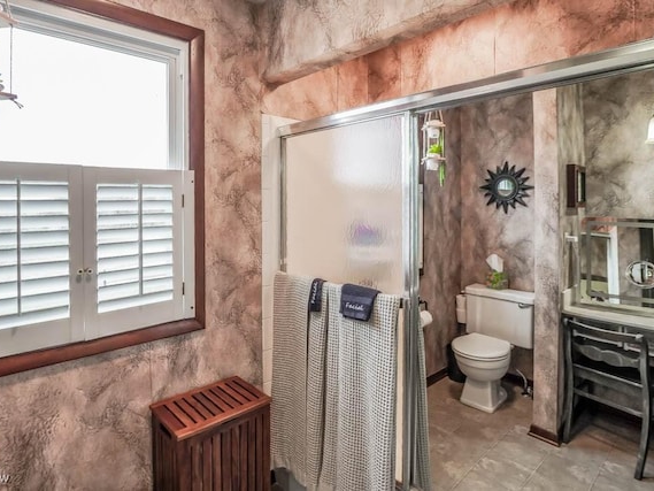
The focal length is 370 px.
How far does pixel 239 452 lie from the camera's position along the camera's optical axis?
1597 millimetres

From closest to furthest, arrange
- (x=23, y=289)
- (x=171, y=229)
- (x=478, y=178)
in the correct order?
(x=23, y=289), (x=171, y=229), (x=478, y=178)

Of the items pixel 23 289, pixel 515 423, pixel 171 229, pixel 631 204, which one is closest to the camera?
pixel 23 289

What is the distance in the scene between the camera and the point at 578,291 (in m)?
2.39

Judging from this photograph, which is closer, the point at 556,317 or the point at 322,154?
the point at 322,154

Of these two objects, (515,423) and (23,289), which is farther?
(515,423)

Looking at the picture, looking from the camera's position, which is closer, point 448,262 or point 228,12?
point 228,12

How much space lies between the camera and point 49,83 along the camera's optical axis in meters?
1.37

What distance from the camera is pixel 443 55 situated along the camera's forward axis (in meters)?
2.27

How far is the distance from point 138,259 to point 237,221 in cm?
51

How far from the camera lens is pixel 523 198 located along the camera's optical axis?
290 cm

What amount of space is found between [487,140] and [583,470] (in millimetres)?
2283

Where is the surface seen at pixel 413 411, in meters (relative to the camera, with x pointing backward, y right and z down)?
(-1.47, 0.34, 0.65)

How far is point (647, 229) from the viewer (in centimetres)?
212

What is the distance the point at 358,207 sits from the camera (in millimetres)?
1622

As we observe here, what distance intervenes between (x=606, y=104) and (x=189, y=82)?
236cm

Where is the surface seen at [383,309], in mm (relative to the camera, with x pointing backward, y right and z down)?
(-1428, 213, 246)

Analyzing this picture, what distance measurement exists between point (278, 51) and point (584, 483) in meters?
2.80

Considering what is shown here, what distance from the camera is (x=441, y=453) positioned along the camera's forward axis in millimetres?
2334

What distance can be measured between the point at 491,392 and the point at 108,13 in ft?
10.4

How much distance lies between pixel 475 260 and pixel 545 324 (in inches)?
34.6

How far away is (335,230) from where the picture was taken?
68.4 inches

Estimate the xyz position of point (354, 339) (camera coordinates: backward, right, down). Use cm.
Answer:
(-154, 11, 39)
